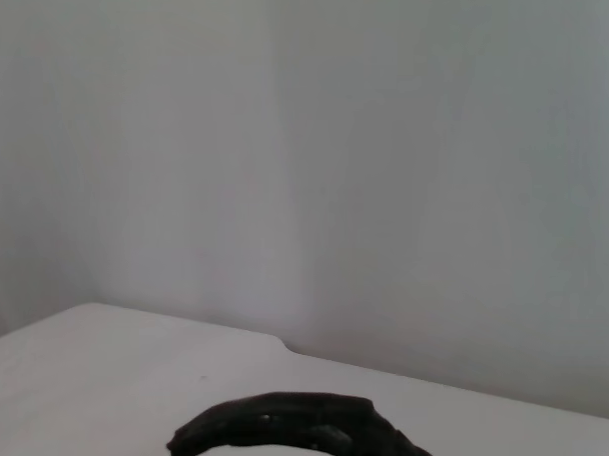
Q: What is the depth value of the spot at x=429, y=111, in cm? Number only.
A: 47.1
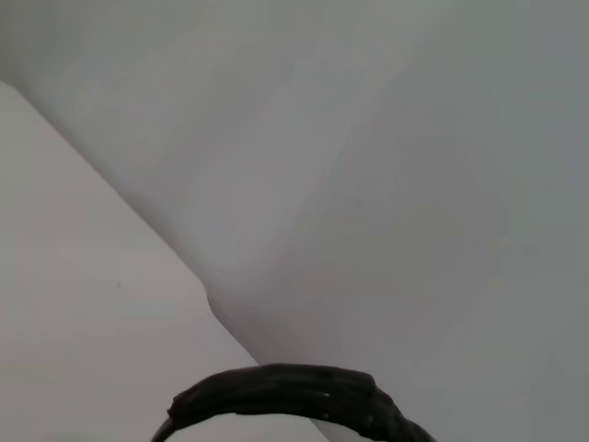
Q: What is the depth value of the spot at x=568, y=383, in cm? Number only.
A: 39.2
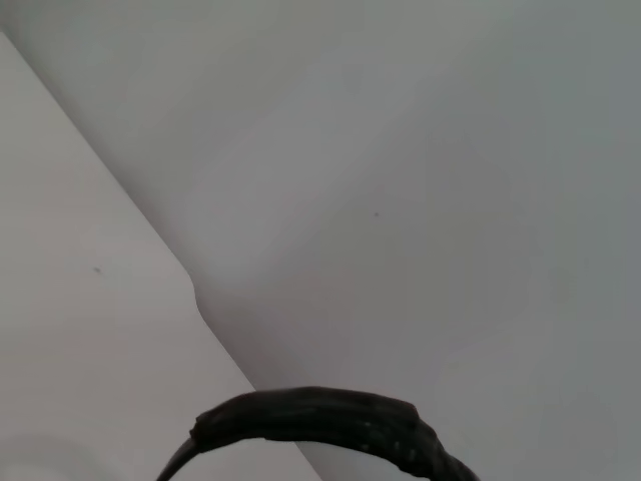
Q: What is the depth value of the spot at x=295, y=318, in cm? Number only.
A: 50.0
